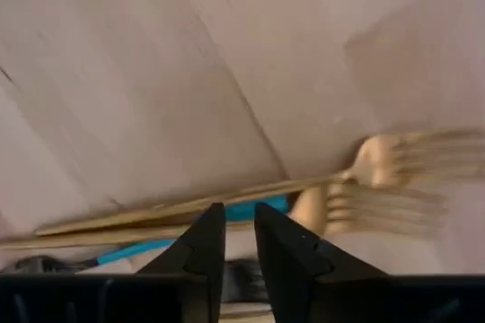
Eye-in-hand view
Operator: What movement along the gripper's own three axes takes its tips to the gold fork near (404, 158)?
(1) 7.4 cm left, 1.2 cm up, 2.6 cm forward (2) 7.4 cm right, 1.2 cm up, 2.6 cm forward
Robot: (2)
